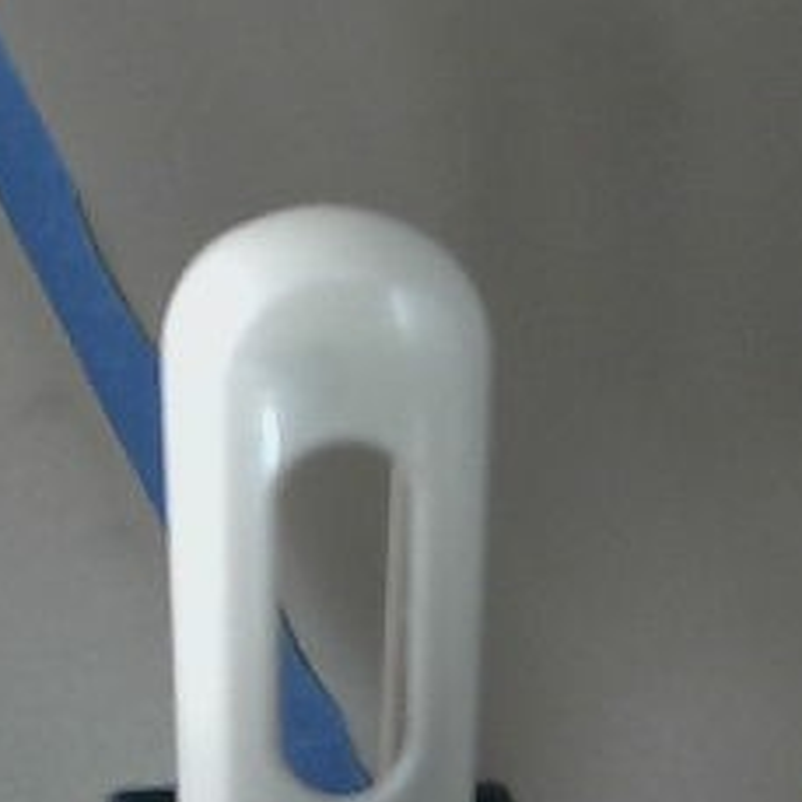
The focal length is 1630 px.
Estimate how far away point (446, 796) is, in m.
0.138
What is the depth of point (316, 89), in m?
0.209
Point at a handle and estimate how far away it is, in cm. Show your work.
Pixel: (327, 327)
Endpoints: (176, 674), (474, 674)
Size in pixels = 474 - 176 = 298 px
True size ≈ 2.5 cm
Depth = focal length * true size / size in pixels = 1630 * 2.5 / 298 = 13.7 cm
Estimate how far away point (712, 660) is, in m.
0.199
